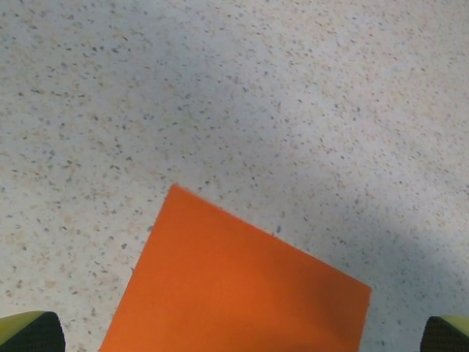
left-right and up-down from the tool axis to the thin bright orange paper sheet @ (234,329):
left 0.4 centimeters and down 12.0 centimeters
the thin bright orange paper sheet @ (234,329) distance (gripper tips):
16.4 centimeters
